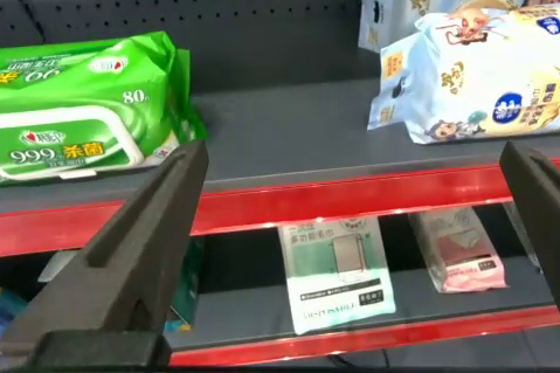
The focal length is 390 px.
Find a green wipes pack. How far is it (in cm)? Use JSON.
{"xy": [67, 110], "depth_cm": 27.6}
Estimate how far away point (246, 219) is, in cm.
34.4
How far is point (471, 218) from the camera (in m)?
0.723
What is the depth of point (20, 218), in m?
0.318
